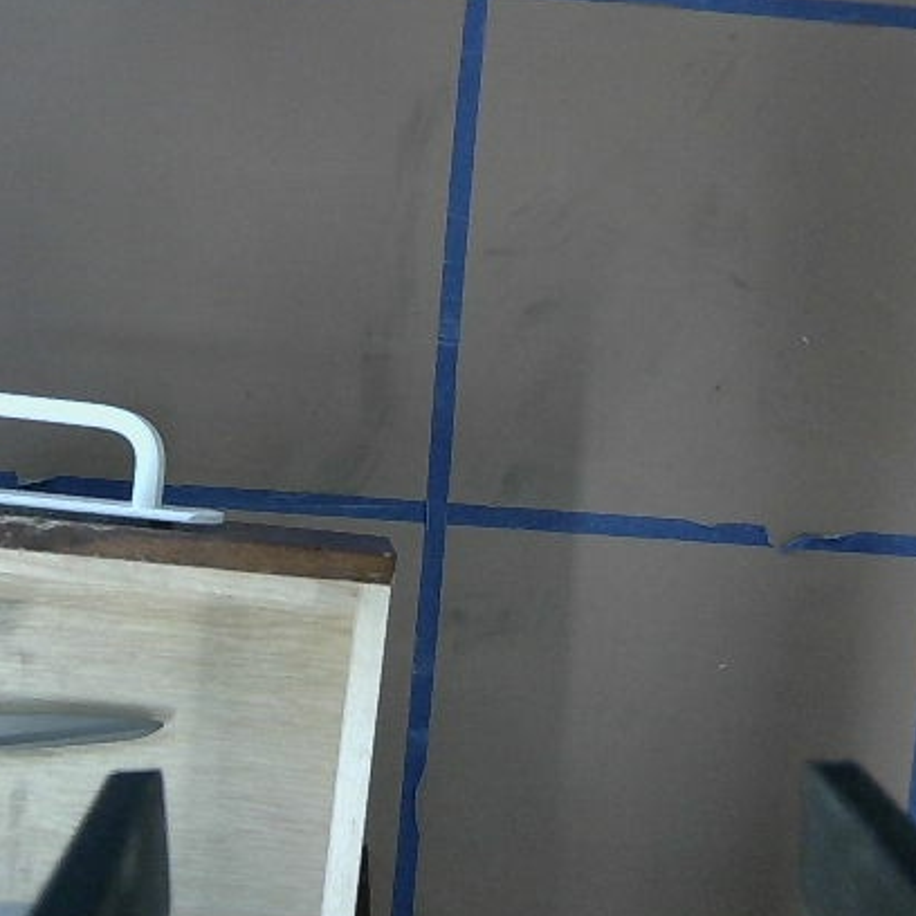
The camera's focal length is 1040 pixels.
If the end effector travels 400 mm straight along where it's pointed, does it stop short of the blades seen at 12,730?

no

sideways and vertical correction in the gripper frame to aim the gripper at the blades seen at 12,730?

144 mm to the left, 70 mm down

